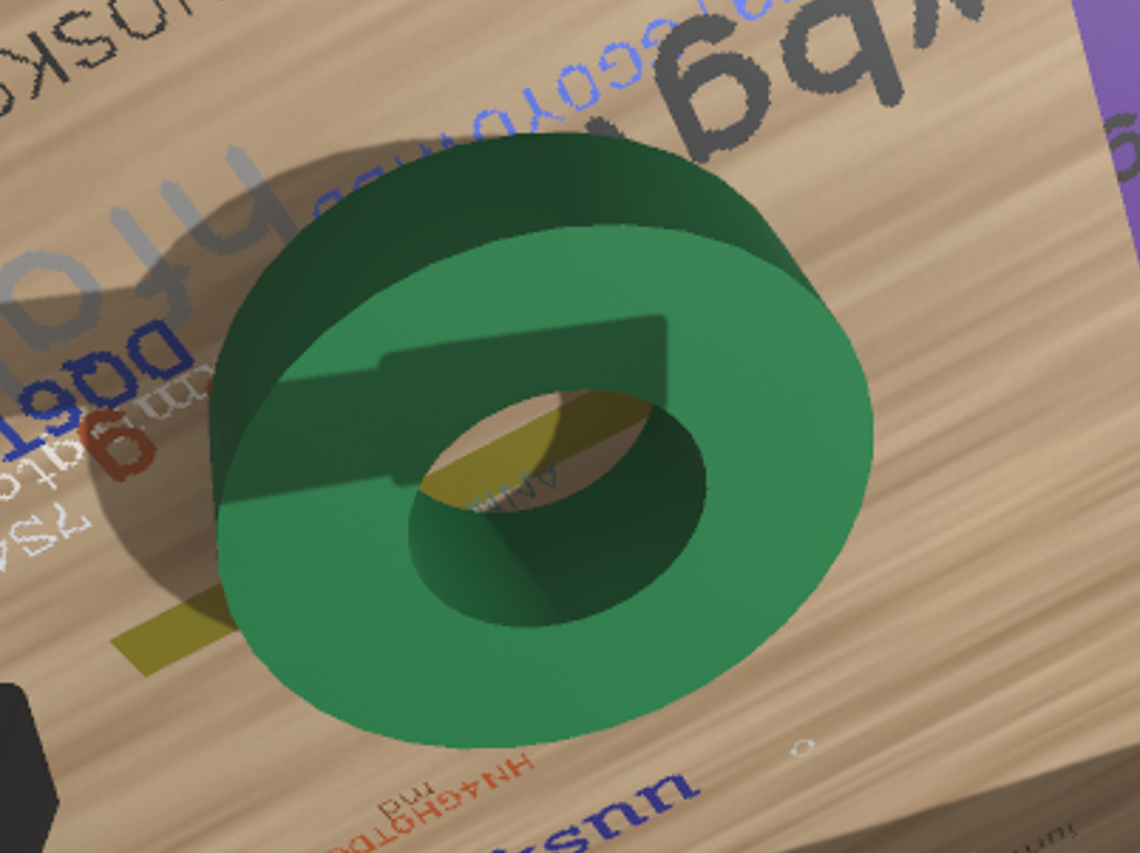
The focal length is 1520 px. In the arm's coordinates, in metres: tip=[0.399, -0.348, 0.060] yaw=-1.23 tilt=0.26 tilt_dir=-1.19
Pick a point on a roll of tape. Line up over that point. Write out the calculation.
Roll of tape: at (475, 332)
Where the gripper would land: (463, 310)
Offset right in the image ≈ -0.001 m
Offset up in the image ≈ 0.011 m
Image right, in the arm's axes = (cos(yaw), sin(yaw)) = (cos(-1.23), sin(-1.23)) = (0.334, -0.942)
Image up, in the arm's axes = (-sin(yaw), cos(yaw)) = (0.942, 0.334)
Move = offset right × image right + offset up × image up = -0.001 × (0.334, -0.942) + 0.011 × (0.942, 0.334) = (0.010, 0.005) m
Goal = tip + move = (0.399, -0.348) + (0.010, 0.005) = (0.409, -0.343) m
Distance to move = √(0.010² + 0.005²) = 0.011 m
Lined up before moving (within 0.02 m)? 0.011 < 0.02, so yes
